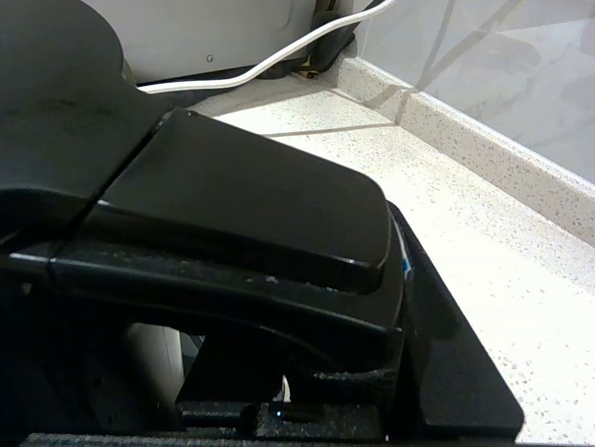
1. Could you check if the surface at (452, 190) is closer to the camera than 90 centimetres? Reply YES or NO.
YES.
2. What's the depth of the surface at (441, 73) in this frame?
Roughly 44.8 centimetres.
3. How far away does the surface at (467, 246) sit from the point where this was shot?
Roughly 32.8 centimetres.
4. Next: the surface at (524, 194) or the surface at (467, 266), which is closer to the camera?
The surface at (467, 266).
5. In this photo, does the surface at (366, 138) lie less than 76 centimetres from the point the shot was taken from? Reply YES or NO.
YES.
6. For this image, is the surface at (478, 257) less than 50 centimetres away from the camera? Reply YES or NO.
YES.
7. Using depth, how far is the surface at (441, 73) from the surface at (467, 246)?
Roughly 22.4 centimetres.
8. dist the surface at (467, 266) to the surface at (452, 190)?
Roughly 10.2 centimetres.
